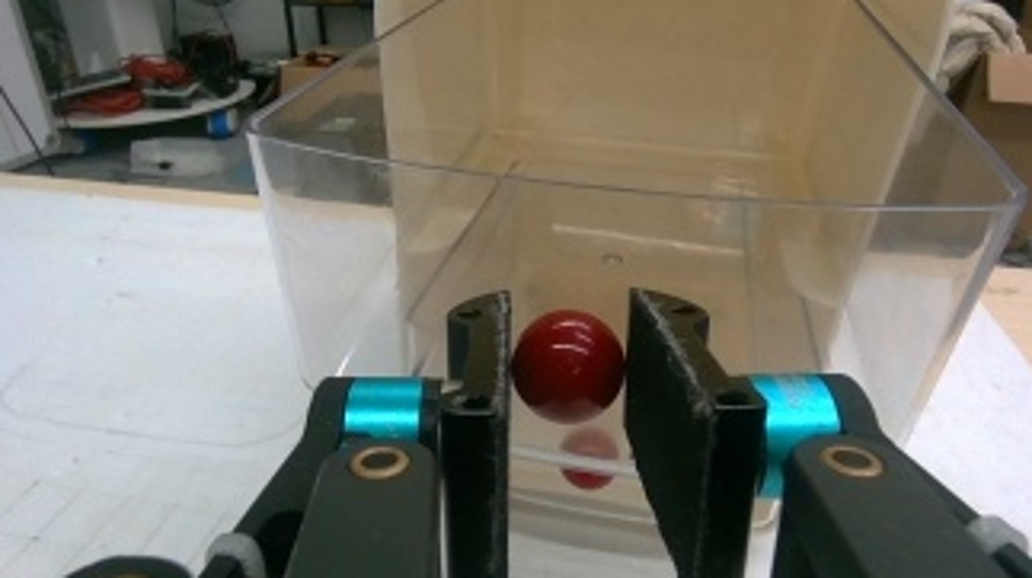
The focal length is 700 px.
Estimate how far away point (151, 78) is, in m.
2.482
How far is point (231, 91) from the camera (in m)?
2.580
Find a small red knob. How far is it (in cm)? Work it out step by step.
Location: (567, 365)
Edge pixels: (568, 311), (568, 423)
Span in the image = 423 - 311 = 112 px
Real span ≈ 1.8 cm
Depth = focal length × real span / span in the image = 700 × 1.8 / 112 = 11.2 cm
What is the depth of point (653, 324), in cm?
9.6
